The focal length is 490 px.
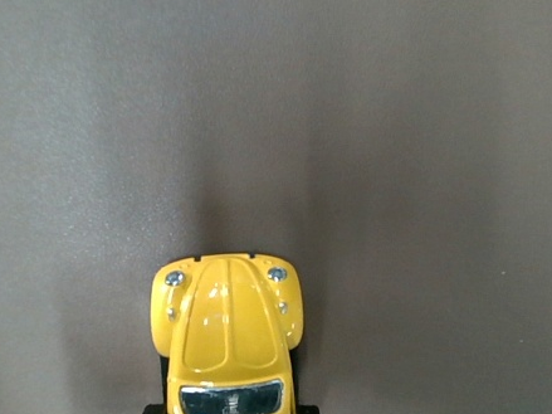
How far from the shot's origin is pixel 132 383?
0.534ft

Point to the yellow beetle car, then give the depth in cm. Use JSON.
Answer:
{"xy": [228, 342], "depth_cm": 13.2}

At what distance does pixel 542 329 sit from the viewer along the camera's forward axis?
0.588 ft

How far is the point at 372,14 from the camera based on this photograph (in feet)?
0.535

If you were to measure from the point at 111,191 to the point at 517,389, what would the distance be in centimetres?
16.4

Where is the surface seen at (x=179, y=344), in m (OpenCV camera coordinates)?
(-0.027, 0.039, 0.134)

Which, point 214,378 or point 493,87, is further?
point 493,87

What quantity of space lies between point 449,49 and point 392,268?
7.5 centimetres

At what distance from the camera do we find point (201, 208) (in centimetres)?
16.1

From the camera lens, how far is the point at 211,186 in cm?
16.1

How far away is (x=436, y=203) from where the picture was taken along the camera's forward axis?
0.559 ft

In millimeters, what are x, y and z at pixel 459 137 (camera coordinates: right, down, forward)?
(62, -23, 170)

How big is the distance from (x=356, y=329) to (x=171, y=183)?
3.21 inches

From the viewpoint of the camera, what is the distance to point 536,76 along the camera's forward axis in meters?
0.171

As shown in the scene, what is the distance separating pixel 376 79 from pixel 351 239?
0.175 ft

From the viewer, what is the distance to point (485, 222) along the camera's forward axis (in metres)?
0.173

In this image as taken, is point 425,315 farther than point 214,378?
Yes
